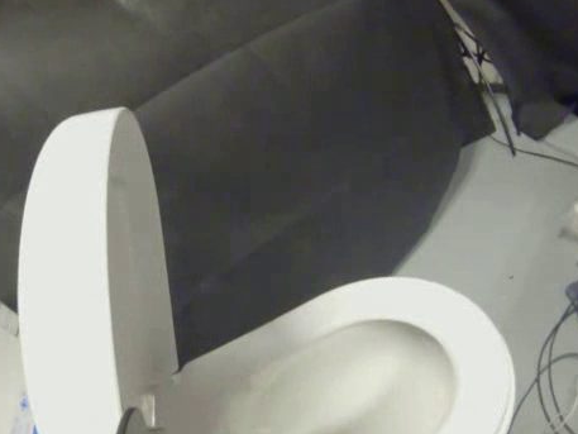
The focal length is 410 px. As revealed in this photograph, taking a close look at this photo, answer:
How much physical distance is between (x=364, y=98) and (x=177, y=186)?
363 mm

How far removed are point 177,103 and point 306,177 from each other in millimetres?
232

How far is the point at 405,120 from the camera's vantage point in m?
0.73

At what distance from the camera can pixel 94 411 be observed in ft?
0.33

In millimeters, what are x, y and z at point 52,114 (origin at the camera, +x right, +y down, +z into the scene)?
(-288, -169, 465)

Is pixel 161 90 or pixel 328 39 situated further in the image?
pixel 328 39

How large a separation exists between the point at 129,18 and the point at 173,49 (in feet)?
0.27

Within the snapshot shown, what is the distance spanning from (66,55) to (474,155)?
0.87 meters

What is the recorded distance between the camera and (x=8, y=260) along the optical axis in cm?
47.2

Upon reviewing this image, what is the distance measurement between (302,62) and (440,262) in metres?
0.43

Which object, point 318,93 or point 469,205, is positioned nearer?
point 318,93

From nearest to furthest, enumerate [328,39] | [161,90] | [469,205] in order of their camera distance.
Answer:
[161,90]
[328,39]
[469,205]

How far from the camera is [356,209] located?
0.71 m

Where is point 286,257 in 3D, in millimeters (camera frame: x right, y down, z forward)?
(-4, 73, 664)

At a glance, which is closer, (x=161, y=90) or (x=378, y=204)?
(x=161, y=90)

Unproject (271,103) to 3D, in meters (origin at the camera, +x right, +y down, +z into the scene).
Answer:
(-0.015, -0.193, 0.598)

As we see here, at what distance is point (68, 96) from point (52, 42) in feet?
0.31

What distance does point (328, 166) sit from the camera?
2.177ft

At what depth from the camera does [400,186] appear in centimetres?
74.6

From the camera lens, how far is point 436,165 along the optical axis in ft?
2.63

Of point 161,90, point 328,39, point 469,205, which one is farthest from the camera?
point 469,205

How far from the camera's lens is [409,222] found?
775 millimetres

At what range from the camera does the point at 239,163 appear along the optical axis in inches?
23.40
